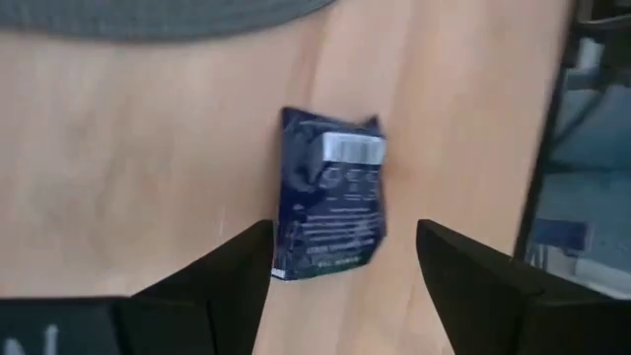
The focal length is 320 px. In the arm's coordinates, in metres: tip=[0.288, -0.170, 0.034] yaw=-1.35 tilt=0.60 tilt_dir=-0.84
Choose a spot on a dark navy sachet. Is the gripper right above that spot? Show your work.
Dark navy sachet: at (331, 216)
Spot straight below the gripper: (312, 223)
Gap right in the picture ~ 0.010 m
Gap up in the picture ~ 0.002 m
Picture right, in the arm's axes = (cos(yaw), sin(yaw)) = (cos(-1.35), sin(-1.35)) = (0.219, -0.976)
Picture up, in the arm's axes = (-sin(yaw), cos(yaw)) = (0.976, 0.219)
Move = gap right * picture right + gap up * picture up = 0.010 * (0.219, -0.976) + 0.002 * (0.976, 0.219) = (0.004, -0.009) m
Goal = tip + move = (0.288, -0.170) + (0.004, -0.009) = (0.292, -0.179) m
Distance to move = sqrt(0.004**2 + (-0.009)**2) = 0.010 m
Lined up (within 0.02 m)? 0.010 < 0.02, so yes
